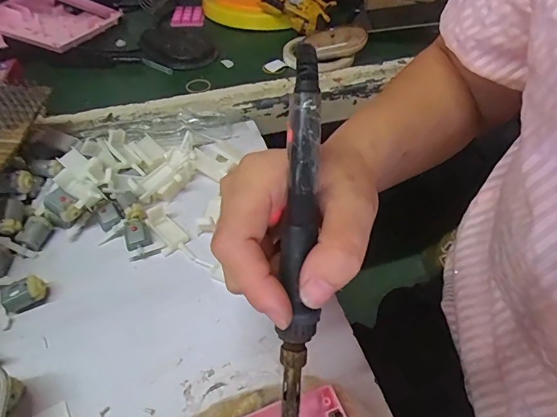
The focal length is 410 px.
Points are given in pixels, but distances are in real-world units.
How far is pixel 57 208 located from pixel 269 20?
0.436m

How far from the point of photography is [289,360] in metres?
0.190

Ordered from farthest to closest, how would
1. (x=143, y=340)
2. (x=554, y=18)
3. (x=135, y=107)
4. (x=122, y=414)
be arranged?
(x=135, y=107), (x=143, y=340), (x=122, y=414), (x=554, y=18)

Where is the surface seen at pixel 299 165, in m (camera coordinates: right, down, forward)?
(0.010, -0.019, 0.184)

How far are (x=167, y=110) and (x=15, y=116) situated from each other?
14.6cm

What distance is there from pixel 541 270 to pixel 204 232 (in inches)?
9.50

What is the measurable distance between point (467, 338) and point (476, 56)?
20.5 cm

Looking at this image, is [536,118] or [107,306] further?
[107,306]

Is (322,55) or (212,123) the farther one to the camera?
(322,55)

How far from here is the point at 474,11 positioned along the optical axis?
278mm

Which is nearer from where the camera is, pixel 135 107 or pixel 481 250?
pixel 481 250

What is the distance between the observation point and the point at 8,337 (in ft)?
0.941

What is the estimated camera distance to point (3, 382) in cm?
23.4

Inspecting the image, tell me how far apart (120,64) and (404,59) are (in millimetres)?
371

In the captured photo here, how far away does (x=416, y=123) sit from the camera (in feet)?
0.986

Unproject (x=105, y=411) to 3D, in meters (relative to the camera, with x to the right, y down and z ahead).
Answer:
(-0.109, 0.127, 0.255)

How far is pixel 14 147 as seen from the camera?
33.5 centimetres

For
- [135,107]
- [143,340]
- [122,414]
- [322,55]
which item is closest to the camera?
[122,414]

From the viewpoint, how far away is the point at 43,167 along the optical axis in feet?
1.181

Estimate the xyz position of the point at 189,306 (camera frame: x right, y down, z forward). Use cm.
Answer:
(-6.6, 7.3, 30.4)

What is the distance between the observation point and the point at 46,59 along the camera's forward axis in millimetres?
521

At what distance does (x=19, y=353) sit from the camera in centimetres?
28.0

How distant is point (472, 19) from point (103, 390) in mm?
348
